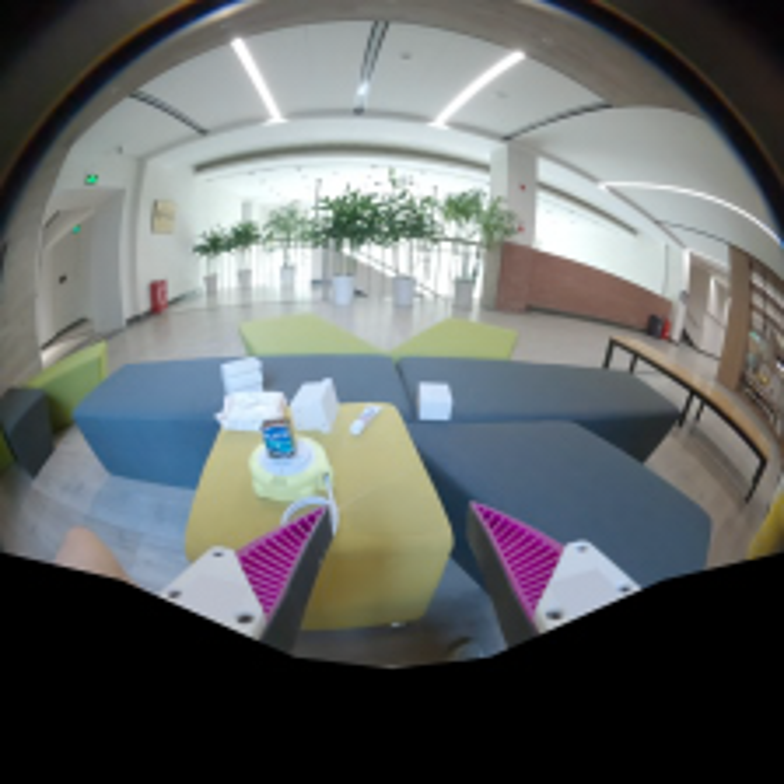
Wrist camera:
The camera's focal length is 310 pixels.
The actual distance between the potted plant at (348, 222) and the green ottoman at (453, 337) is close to 297.8 centimetres.
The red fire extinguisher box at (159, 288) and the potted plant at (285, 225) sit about 277.3 centimetres from each other.
